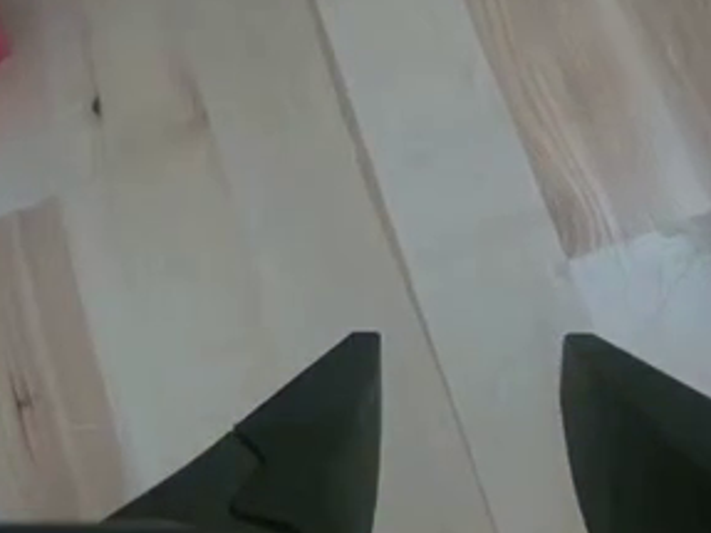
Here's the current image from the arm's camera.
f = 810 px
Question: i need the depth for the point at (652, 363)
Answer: 21.8 cm

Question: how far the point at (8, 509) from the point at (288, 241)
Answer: 11.1 cm

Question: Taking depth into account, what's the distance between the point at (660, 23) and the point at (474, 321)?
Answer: 10.7 cm

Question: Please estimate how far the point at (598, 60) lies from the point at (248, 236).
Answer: 11.8 cm

